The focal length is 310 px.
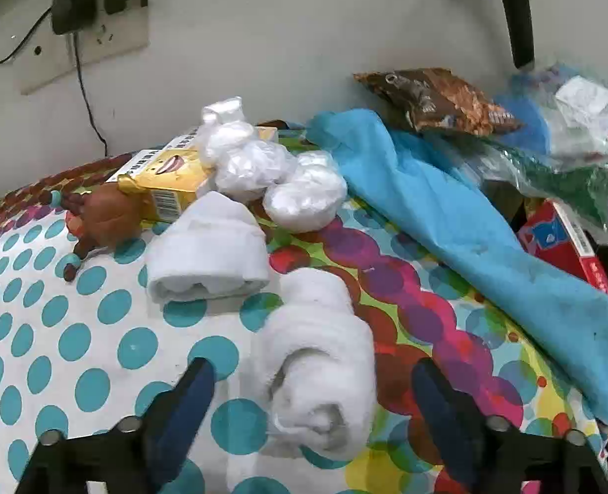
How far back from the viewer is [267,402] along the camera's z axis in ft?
0.37

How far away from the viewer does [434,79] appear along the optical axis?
251mm

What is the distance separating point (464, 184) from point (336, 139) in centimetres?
11.1

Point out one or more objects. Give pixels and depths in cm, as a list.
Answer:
- brown toy (108, 214): 16.0 cm
- yellow box (165, 179): 18.5 cm
- blue cloth (472, 241): 14.9 cm
- snack bag (432, 100): 20.7 cm

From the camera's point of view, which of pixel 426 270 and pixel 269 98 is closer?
pixel 426 270

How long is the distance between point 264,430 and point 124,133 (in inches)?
12.83

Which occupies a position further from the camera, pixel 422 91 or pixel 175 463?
pixel 422 91

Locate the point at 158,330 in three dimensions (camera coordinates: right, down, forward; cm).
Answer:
(-7.4, 4.1, 13.7)

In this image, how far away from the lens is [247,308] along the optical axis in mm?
149

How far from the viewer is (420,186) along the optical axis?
170mm

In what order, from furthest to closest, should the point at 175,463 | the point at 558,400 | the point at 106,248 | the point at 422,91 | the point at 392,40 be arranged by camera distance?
the point at 392,40
the point at 422,91
the point at 106,248
the point at 558,400
the point at 175,463

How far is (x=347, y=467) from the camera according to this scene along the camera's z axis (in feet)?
0.31

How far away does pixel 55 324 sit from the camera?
13.5 cm

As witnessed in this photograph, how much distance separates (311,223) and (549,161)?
203mm

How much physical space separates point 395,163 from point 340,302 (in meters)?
0.11

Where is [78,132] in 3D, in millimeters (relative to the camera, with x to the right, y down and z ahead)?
(-256, -140, 262)

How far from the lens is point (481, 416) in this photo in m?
0.07

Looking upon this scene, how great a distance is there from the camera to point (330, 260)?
0.17 m
